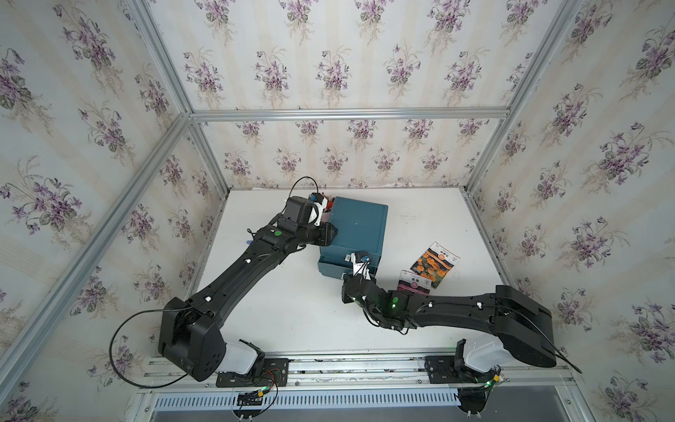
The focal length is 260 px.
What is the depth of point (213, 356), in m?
0.43
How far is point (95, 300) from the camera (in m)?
0.60
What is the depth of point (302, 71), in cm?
87.3
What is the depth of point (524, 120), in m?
0.93
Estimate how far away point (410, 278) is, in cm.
93.6
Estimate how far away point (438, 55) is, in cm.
84.8
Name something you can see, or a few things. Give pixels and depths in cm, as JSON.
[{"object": "aluminium frame back bar", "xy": [298, 112], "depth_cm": 96.9}, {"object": "aluminium base rail", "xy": [342, 369], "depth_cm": 76.4}, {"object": "white slotted cable duct", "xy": [441, 396], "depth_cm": 71.4}]
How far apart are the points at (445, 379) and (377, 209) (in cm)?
53.4
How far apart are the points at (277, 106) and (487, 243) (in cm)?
100.2
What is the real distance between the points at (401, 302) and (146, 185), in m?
0.75
